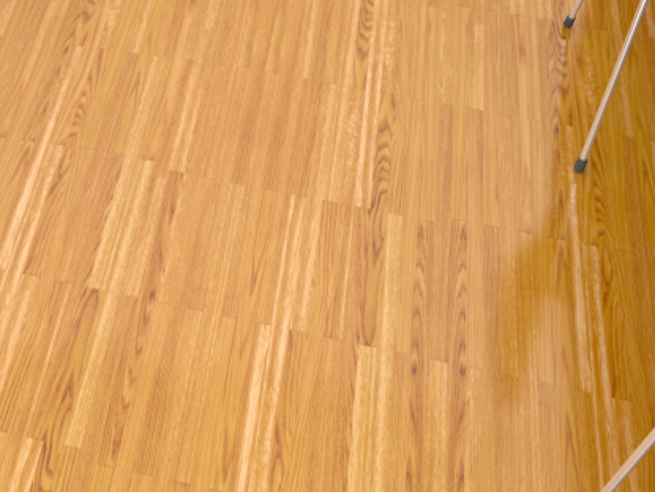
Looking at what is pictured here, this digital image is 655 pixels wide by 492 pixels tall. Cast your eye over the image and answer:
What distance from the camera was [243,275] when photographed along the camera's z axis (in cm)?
218

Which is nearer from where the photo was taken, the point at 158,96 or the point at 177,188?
the point at 177,188

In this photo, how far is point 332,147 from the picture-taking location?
2402mm

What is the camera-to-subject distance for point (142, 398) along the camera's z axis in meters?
1.99

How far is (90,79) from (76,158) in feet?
0.69

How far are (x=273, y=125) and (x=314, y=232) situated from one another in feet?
0.87

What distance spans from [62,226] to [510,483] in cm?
79

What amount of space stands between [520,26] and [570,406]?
0.90m

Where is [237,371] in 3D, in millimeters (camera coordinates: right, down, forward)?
(-131, 181, 2043)

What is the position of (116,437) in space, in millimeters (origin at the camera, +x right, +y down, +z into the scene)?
(-292, 265, 1938)

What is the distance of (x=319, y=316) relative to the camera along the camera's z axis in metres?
2.13

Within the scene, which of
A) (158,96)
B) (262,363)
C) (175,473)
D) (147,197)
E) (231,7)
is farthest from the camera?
(231,7)

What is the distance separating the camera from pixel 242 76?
251 centimetres

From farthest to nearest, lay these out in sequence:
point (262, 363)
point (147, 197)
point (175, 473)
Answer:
1. point (147, 197)
2. point (262, 363)
3. point (175, 473)

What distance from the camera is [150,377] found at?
79.4 inches

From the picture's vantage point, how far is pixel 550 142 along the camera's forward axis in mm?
2470

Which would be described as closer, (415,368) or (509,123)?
(415,368)

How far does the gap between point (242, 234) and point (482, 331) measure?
1.31 ft

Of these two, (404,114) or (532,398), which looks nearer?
(532,398)

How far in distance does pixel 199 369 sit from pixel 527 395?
1.55ft

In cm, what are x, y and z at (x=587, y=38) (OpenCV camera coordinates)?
(49, -39, 269)

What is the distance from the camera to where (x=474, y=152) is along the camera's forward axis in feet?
7.98

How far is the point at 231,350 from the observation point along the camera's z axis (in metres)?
2.07
